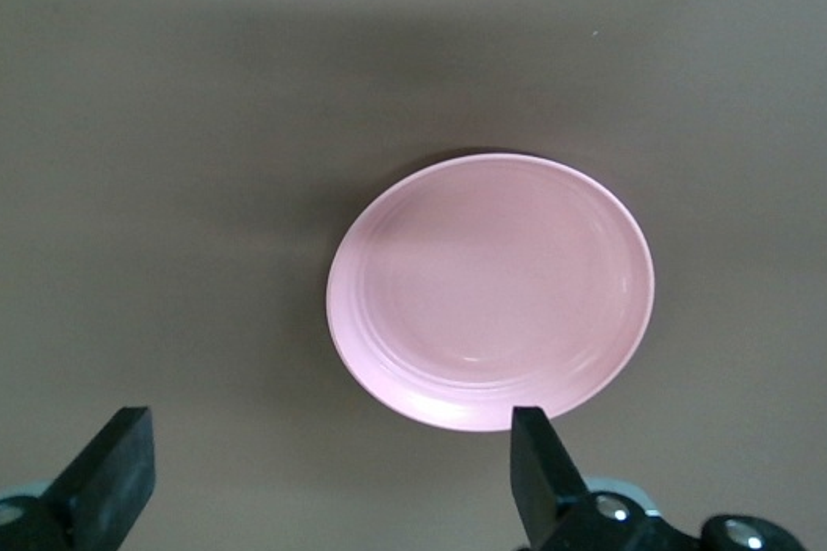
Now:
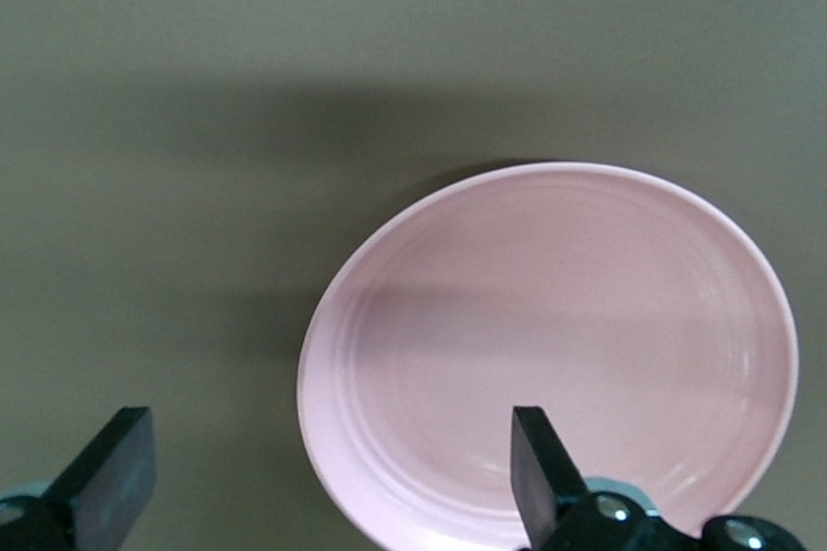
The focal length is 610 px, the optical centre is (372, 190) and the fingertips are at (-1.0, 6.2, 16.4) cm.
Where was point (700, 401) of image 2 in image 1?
[596, 307]
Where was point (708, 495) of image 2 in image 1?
[599, 370]
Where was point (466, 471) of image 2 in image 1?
[437, 355]
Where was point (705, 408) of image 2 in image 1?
[599, 313]
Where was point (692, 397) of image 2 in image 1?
[591, 307]
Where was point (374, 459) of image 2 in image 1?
[375, 345]
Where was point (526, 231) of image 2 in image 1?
[482, 195]
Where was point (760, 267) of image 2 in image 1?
[631, 225]
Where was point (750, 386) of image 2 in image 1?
[627, 300]
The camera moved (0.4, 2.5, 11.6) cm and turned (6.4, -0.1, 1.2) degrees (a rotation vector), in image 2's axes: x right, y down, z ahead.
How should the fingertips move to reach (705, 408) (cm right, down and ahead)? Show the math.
Same point in image 1: (599, 313)
Lens distortion: small
Corrected for the turn = (599, 313) rotated by (-6.4, 0.1, -1.2) degrees = (610, 381)
Disparity in x = 610 - 705 = -95 px
Pixels from centre = 610 - 372 = 238 px
Depth = (focal length · move right - pixels from centre · move ahead) / disparity = (610 · 0.4 - 238 · 11.6) / (-95) = (244 - 2760.8) / (-95) = -2516.8 / (-95) = 26.5 cm
Right of the camera ≈ 14.6 cm
Down from the camera ≈ 9.6 cm
Offset = (right, down, depth) - fingertips = (14.6, 9.6, 26.5) - (-1.0, 6.2, 16.4) = (15.6, 3.4, 10.1) cm
Between the fingers? no
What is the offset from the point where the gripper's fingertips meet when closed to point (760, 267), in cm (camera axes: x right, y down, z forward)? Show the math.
Same point in image 1: (631, 225)
Lens distortion: small
Corrected for the turn = (631, 225) rotated by (-6.4, 0.1, -1.2) degrees = (637, 289)
Disparity in x = 637 - 760 = -123 px
Pixels from centre = 637 - 372 = 265 px
Depth = (focal length · move right - pixels from centre · move ahead) / disparity = (610 · 0.4 - 265 · 11.6) / (-123) = (244 - 3074) / (-123) = -2830 / (-123) = 23.0 cm
Right of the camera ≈ 14.8 cm
Down from the camera ≈ 2.9 cm
Offset = (right, down, depth) - fingertips = (14.8, 2.9, 23.0) - (-1.0, 6.2, 16.4) = (15.8, -3.3, 6.6) cm
Between the fingers? no
